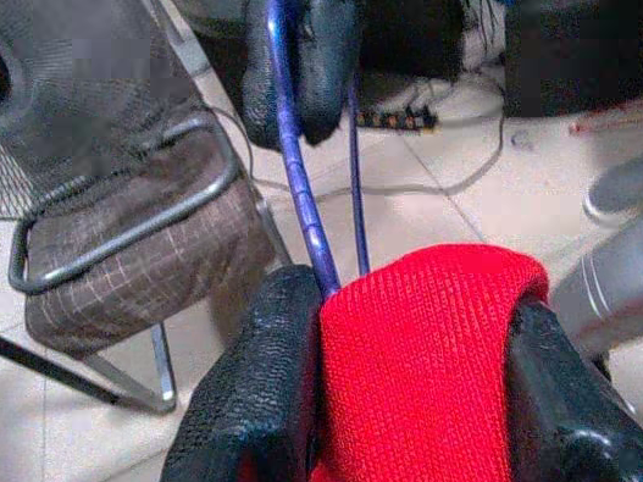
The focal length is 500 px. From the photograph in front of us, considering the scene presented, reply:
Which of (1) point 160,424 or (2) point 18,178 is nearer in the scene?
(2) point 18,178

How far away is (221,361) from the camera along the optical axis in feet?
0.225

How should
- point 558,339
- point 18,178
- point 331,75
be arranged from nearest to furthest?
1. point 558,339
2. point 331,75
3. point 18,178

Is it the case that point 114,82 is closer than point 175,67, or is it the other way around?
point 114,82

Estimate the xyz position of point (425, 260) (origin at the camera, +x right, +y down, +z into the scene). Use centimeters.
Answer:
(1.7, 0.3, 7.8)

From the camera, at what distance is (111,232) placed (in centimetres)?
85.3

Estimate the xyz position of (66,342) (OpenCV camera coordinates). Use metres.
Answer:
(-0.413, 0.165, 0.814)

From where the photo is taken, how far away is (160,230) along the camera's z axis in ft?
2.694

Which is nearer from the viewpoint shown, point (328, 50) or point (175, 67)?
point (328, 50)

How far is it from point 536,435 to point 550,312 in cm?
2.0

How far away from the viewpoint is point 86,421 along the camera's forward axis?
3.665ft

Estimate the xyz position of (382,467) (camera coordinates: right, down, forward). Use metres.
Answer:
(0.009, 0.033, 0.071)

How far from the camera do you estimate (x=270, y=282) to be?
8.6 cm

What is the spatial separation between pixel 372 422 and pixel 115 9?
2.497 ft

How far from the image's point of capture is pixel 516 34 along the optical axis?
114.1 cm

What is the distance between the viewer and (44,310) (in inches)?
31.50

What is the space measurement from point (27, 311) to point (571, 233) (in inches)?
41.73

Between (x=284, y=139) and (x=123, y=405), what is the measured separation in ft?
3.762

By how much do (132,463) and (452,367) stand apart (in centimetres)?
112.4

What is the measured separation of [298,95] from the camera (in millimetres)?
144

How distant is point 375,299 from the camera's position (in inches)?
3.06

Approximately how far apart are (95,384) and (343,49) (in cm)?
107.6

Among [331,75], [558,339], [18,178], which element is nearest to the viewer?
[558,339]
